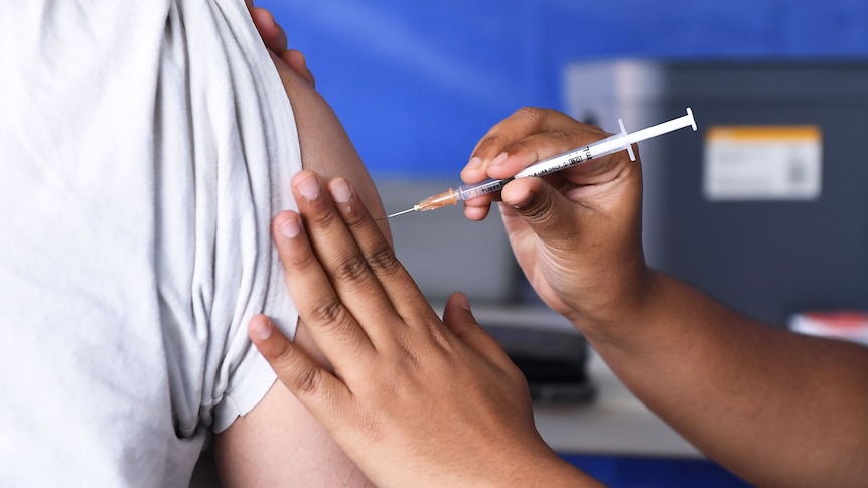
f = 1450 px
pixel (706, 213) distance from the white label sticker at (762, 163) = 5.7 cm
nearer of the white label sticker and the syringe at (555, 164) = The syringe
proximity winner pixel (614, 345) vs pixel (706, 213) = Pixel (614, 345)
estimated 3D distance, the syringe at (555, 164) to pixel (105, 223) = 21.1 cm
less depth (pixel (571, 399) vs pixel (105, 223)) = Pixel (105, 223)
